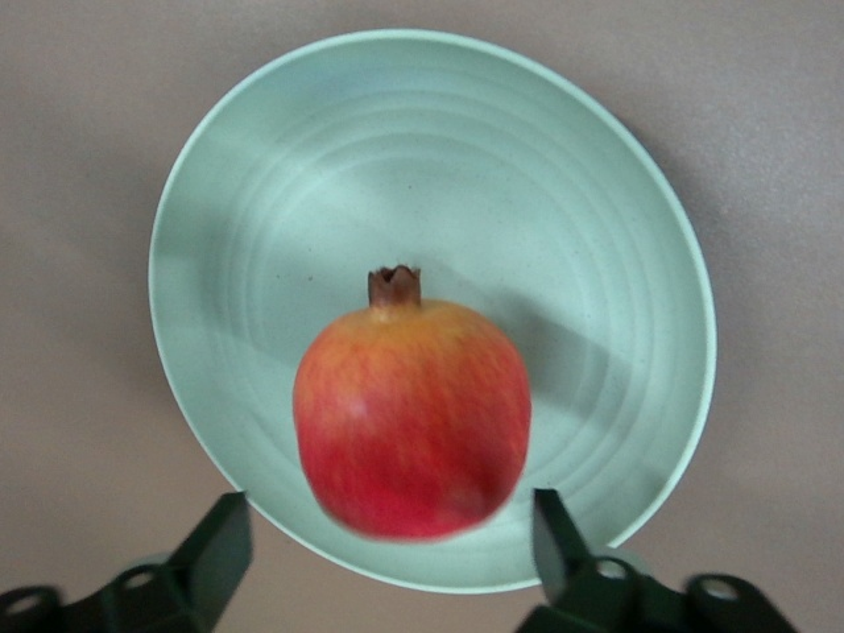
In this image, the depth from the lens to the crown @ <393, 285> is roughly 161 mm.
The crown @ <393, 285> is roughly 17 mm across.
